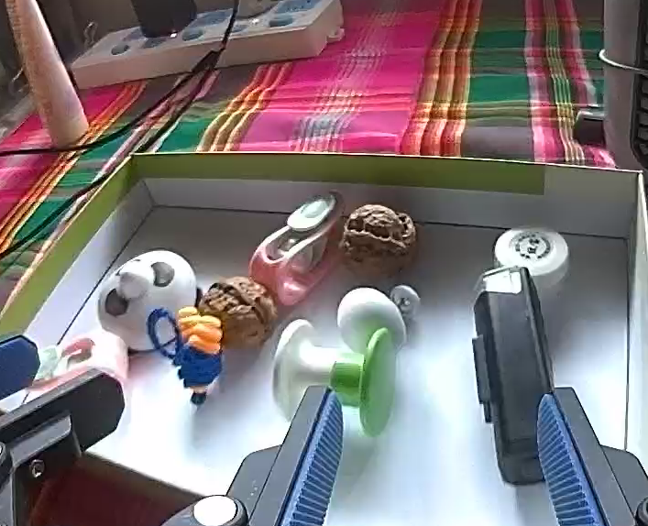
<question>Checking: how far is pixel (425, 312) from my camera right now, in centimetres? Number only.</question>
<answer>20.4</answer>
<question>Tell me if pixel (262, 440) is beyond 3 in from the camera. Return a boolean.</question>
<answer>True</answer>
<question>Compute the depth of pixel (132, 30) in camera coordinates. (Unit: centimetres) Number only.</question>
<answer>50.1</answer>
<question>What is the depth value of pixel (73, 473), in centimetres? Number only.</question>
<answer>19.1</answer>
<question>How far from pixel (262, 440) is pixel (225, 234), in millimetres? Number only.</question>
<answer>112</answer>
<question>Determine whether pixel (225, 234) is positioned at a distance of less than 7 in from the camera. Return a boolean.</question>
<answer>False</answer>
